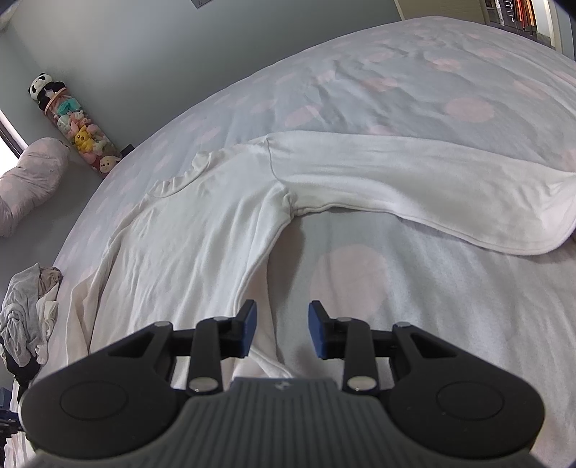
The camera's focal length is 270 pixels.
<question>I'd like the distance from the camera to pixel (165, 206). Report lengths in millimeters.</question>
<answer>444 millimeters</answer>
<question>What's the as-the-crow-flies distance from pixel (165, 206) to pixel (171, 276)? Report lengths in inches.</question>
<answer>7.1 inches</answer>
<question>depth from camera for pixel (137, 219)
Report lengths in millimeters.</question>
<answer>473 millimeters</answer>
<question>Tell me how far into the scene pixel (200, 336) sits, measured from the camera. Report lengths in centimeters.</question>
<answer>8.1 centimeters</answer>
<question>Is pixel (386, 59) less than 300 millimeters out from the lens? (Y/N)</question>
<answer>N</answer>
